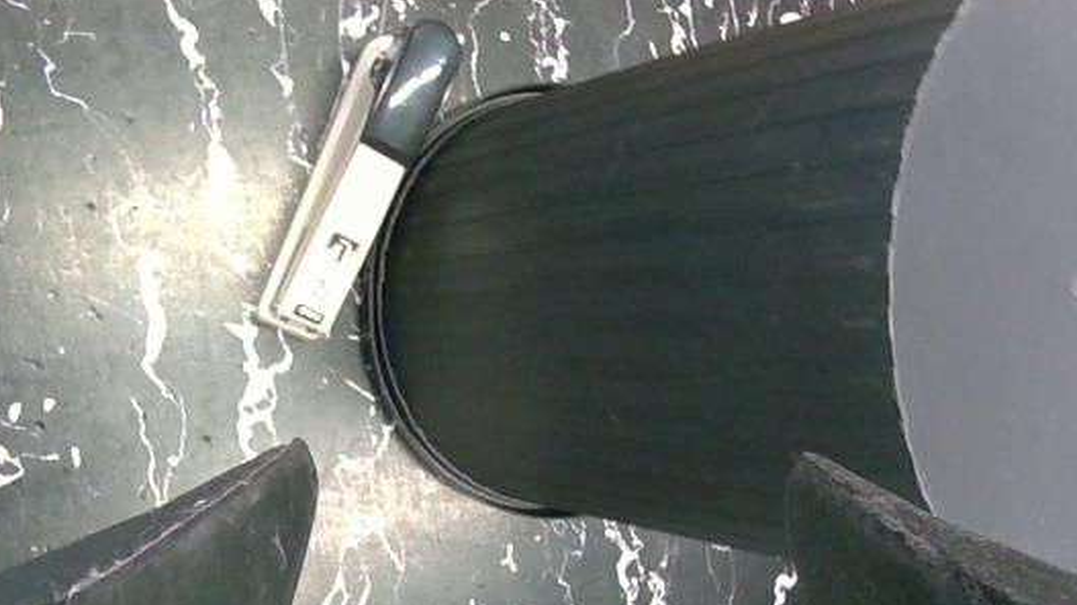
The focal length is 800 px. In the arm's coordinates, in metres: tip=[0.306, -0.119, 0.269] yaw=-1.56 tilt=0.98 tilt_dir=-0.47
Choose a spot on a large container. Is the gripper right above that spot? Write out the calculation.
Large container: pixel (890, 236)
Going straight down, the gripper lands at: (235, 382)
Error right in the picture: about 0.081 m
Error up in the picture: about 0.045 m
Picture right, in the arm's axes = (cos(yaw), sin(yaw)) = (cos(-1.56), sin(-1.56)) = (0.011, -1.000)
Picture up, in the arm's axes = (-sin(yaw), cos(yaw)) = (1.000, 0.011)
Move = error right * picture right + error up * picture up = 0.081 * (0.011, -1.000) + 0.045 * (1.000, 0.011) = (0.046, -0.081) m
New position = tip + move = (0.306, -0.119) + (0.046, -0.081) = (0.352, -0.200) m
Length of the move = sqrt(0.046^2 + (-0.081)^2) = 0.093 m
Lined up (within 0.02 m)? 0.093 >= 0.02, so no
